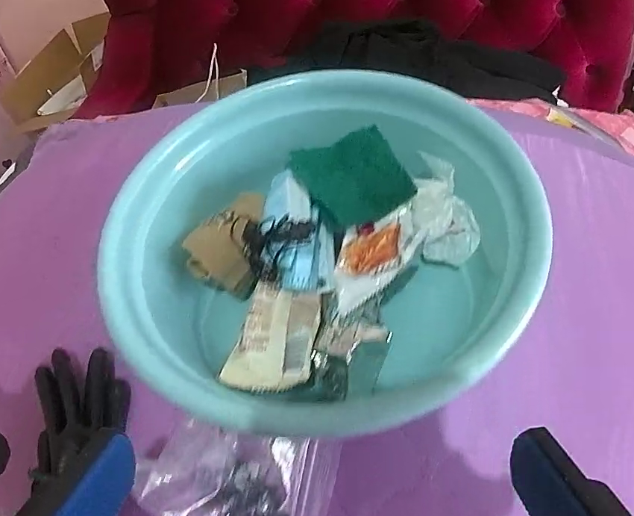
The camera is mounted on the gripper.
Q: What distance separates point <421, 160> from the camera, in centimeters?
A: Depth: 33.0 centimeters.
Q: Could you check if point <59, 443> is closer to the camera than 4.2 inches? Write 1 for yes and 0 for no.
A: 0
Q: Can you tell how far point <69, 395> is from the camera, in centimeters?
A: Looks like 27.8 centimeters.
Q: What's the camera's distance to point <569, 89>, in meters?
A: Looks like 0.878 meters.
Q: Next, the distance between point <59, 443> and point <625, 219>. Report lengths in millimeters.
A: Straight line: 467 millimeters.
